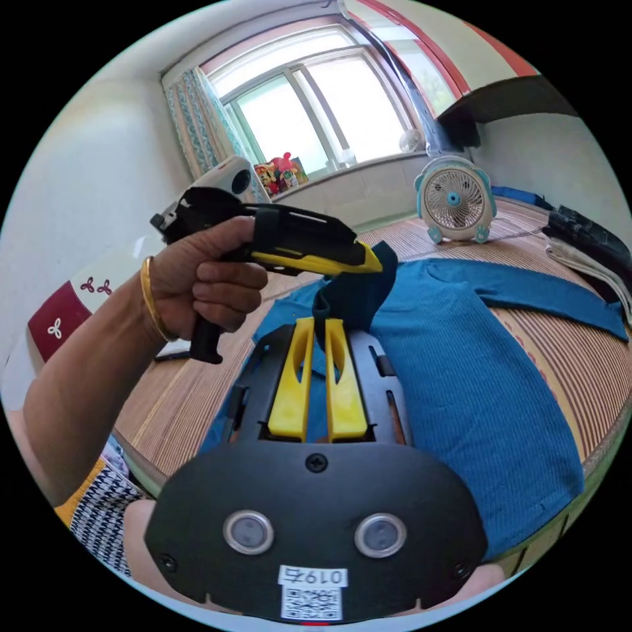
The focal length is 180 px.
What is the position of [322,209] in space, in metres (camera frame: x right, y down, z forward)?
(0.029, -1.086, 1.600)

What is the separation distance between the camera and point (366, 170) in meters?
1.332

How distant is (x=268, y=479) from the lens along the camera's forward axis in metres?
0.040

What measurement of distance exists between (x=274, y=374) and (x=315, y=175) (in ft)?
6.950

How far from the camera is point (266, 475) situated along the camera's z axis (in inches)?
1.60

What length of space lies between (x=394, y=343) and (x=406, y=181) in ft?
5.900

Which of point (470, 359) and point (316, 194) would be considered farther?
point (316, 194)

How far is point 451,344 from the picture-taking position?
28.2 cm

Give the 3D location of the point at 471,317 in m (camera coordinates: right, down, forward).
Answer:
(0.301, -0.009, 0.294)

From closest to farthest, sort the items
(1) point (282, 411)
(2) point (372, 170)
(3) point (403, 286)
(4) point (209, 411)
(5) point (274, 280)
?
(1) point (282, 411) < (4) point (209, 411) < (3) point (403, 286) < (5) point (274, 280) < (2) point (372, 170)

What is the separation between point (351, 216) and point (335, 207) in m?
0.179

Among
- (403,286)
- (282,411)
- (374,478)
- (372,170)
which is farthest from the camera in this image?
(372,170)

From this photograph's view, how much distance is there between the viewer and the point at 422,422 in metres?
0.212

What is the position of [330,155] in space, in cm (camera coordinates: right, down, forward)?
(11.9, -171.6, 145.2)

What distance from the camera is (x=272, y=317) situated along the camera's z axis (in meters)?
0.589

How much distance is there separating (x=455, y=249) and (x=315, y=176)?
1.656 metres

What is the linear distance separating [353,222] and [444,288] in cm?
151.5

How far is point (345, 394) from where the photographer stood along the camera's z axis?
73 mm

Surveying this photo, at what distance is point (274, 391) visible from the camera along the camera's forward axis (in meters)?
0.073

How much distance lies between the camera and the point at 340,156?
1.433 meters

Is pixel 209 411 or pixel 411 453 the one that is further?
pixel 209 411

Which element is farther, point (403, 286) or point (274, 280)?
point (274, 280)
